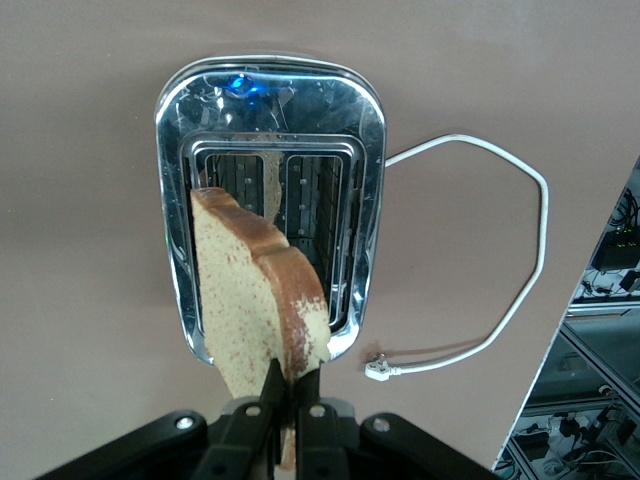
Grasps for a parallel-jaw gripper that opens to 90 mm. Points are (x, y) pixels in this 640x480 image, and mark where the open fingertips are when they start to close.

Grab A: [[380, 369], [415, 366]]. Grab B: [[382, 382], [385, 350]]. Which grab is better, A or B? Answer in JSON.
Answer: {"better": "B", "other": "finger_hits_object"}

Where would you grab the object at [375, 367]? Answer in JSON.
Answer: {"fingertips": [[380, 383], [389, 350]]}

